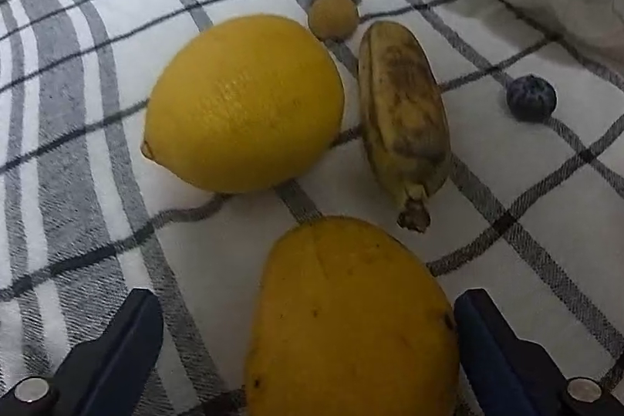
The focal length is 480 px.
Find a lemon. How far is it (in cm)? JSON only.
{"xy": [245, 108], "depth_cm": 12.5}
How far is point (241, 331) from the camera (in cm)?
12.7
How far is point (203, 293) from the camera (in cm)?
13.5
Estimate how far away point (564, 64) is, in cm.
20.0
